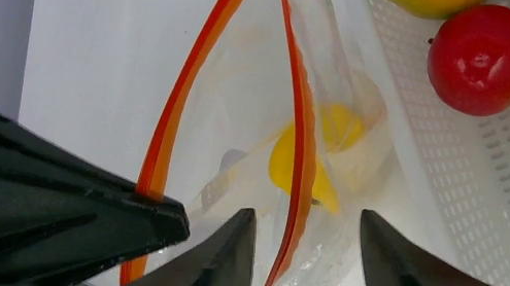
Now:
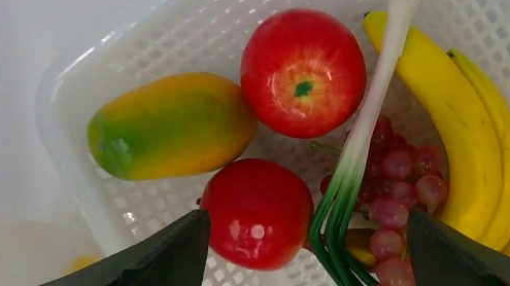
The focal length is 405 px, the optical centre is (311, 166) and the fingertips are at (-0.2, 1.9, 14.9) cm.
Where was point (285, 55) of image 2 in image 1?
out of view
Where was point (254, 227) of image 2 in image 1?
[490, 58]
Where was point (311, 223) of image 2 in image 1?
out of view
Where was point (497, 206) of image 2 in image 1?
out of view
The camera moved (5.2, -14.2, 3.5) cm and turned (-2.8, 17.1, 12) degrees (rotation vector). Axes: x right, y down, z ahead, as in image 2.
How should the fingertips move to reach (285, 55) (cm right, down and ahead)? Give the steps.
Match in image 1: out of view, so can't triangulate
Depth by eye ≈ 22.8 cm
Right of the camera = (x - centre x) * depth / focal length = (285 - 311) * 22.8 / 405 = -1.5 cm
Down from the camera = (y - centre y) * depth / focal length = (55 - 166) * 22.8 / 405 = -6.2 cm
From the fingertips = (right, down, depth) - fingertips = (-1.5, -6.2, 22.8) - (-0.2, 1.9, 14.9) = (-1.3, -8.1, 7.9) cm
Would the fingertips close on that exact spot? no
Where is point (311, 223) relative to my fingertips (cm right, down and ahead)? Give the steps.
Match in image 1: out of view, so can't triangulate
Depth by eye ≈ 25.9 cm
Right of the camera = (x - centre x) * depth / focal length = (311 - 311) * 25.9 / 405 = 0.0 cm
Down from the camera = (y - centre y) * depth / focal length = (223 - 166) * 25.9 / 405 = 3.6 cm
From the fingertips = (right, down, depth) - fingertips = (0.0, 3.6, 25.9) - (-0.2, 1.9, 14.9) = (0.2, 1.7, 11.0) cm
Would the fingertips close on that exact spot? no
